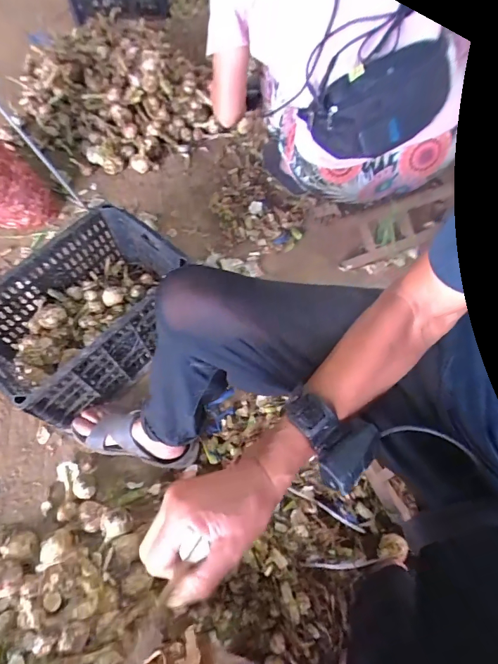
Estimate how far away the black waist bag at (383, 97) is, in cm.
81.4
